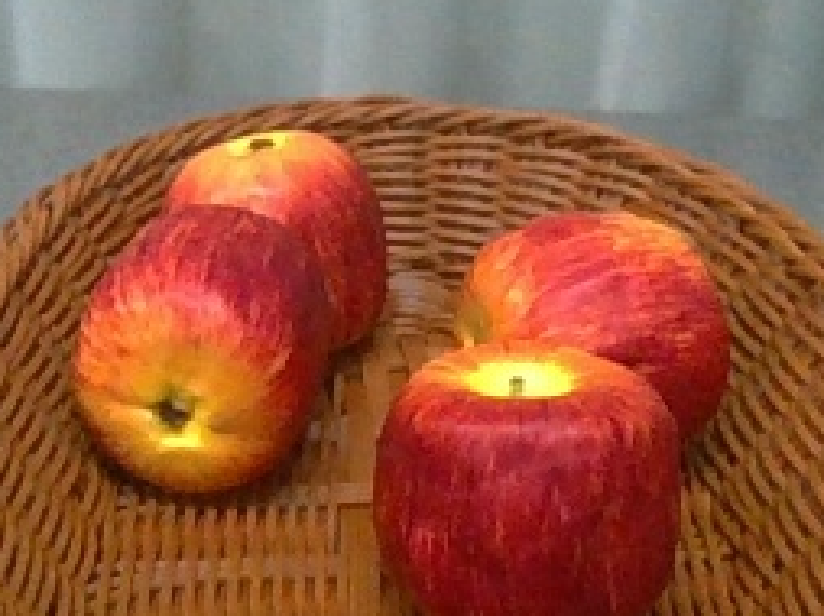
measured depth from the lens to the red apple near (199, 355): 0.32 metres.
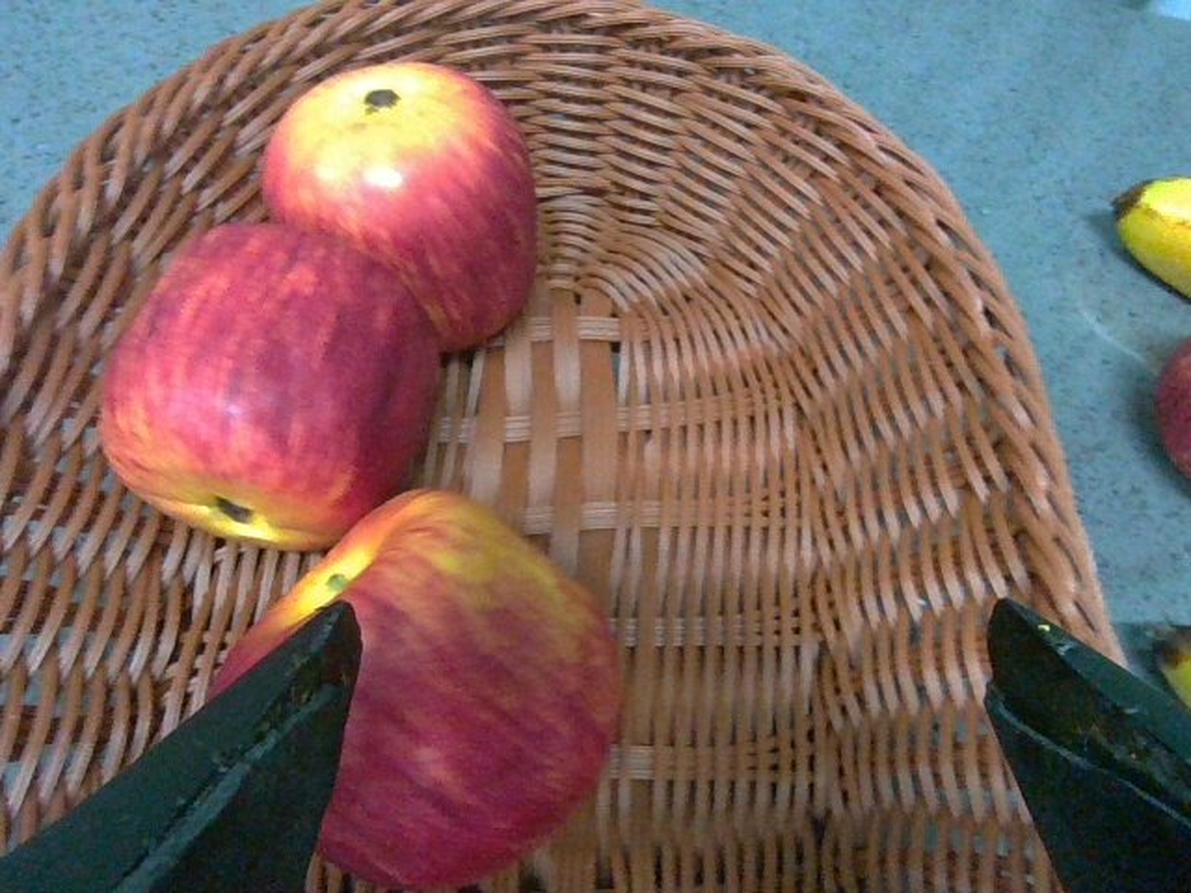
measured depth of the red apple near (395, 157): 0.17 metres.
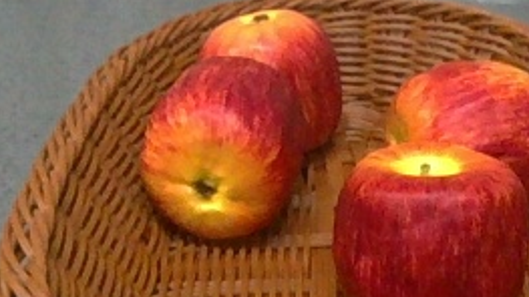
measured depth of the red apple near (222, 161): 0.31 metres.
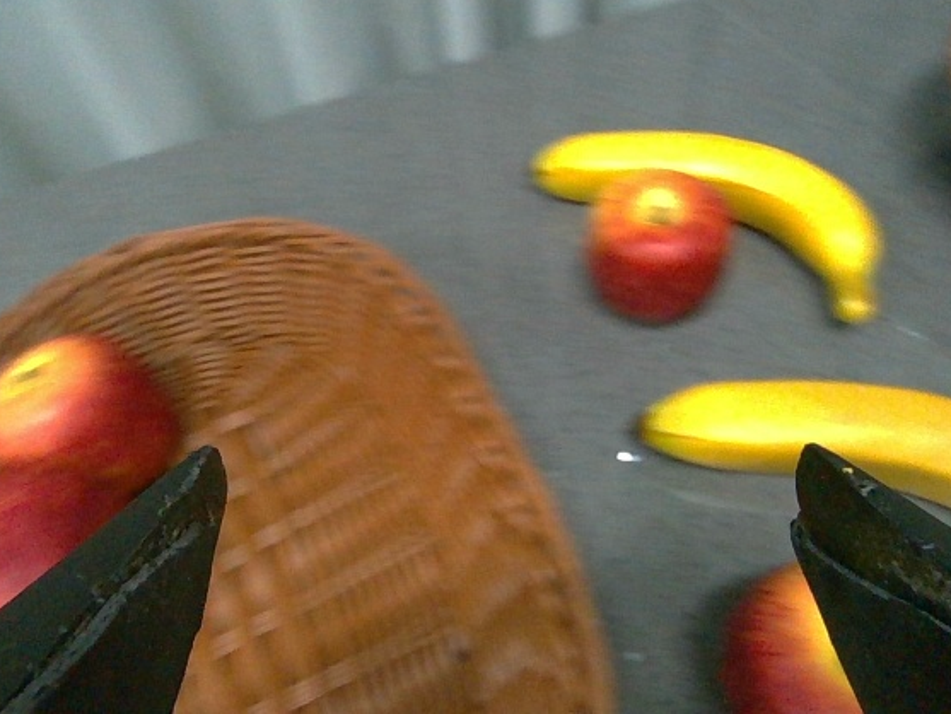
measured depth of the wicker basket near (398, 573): 0.27 metres.
